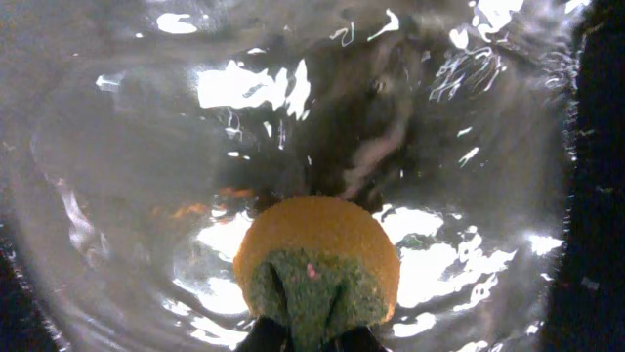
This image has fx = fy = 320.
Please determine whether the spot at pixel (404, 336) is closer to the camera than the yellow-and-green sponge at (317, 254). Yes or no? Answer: No.
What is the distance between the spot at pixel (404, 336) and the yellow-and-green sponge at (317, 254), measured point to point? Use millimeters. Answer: 67 millimetres.
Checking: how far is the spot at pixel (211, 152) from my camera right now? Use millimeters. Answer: 93 millimetres.
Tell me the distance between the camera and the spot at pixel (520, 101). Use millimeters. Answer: 85 millimetres.
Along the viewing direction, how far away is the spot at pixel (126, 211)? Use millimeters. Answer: 100 millimetres.
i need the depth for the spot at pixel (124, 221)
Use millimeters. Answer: 102 millimetres.
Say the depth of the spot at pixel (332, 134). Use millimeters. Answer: 90 millimetres.
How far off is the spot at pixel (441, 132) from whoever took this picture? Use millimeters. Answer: 89 millimetres.
